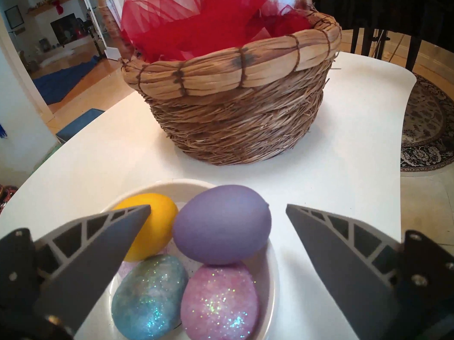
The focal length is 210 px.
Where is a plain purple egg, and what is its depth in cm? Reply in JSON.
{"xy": [222, 226], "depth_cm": 9.6}
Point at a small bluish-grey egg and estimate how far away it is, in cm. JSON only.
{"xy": [145, 306], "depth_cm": 9.9}
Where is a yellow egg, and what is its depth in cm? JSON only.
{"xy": [153, 237], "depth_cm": 12.1}
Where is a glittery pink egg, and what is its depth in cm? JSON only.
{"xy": [220, 299], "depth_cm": 9.3}
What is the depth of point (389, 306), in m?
0.04
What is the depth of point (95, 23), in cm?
310.1
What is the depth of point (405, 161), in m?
1.09
